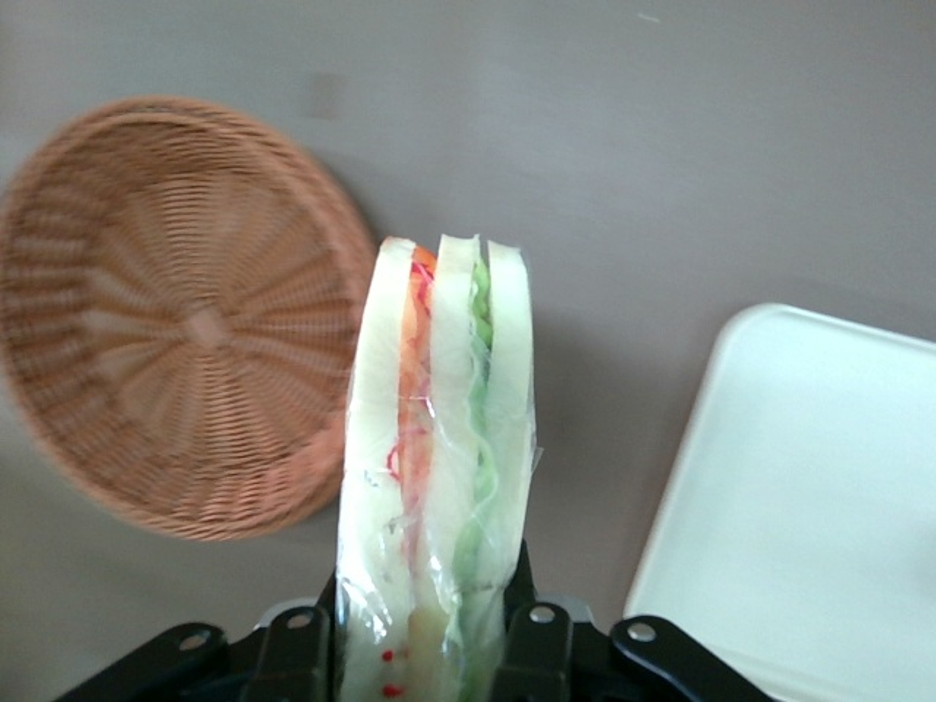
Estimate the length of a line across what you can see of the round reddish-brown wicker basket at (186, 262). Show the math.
True size ≈ 27.6 cm
Opposite edges: (143, 524), (207, 103)
Apparent size = √((207 - 143)² + (524 - 103)²) = 426 px
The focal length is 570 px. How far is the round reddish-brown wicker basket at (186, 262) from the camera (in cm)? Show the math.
Depth = focal length × true size / apparent size = 570 × 27.6 / 426 = 36.9 cm
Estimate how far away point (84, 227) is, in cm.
39.1
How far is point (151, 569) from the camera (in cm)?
47.5
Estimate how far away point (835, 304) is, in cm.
34.5
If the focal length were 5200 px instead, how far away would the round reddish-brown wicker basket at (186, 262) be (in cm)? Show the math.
Depth = focal length × true size / apparent size = 5200 × 27.6 / 426 = 336.9 cm
